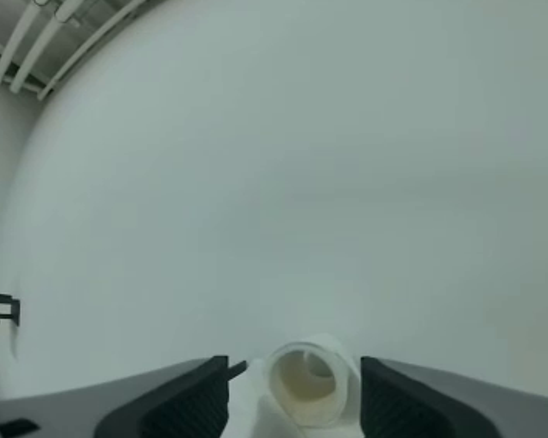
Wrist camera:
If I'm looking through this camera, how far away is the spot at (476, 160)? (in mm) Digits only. 211
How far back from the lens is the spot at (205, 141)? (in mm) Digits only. 371
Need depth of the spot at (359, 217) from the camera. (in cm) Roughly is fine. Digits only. 24
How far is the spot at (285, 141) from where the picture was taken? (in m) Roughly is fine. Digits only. 0.31
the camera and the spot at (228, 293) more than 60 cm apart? no
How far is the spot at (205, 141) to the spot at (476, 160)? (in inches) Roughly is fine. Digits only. 15
